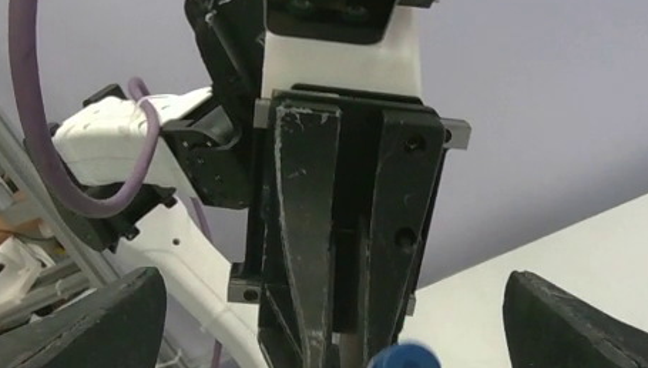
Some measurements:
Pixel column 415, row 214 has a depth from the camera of 213 mm.
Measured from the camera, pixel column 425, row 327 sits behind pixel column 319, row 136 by 553 mm.
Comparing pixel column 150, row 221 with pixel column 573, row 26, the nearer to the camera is pixel column 150, row 221.
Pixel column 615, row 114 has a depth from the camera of 791 mm.
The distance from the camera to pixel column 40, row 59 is 721 mm.
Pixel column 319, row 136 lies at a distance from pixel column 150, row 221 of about 376 mm.
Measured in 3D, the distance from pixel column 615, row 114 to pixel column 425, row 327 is 370 mm.
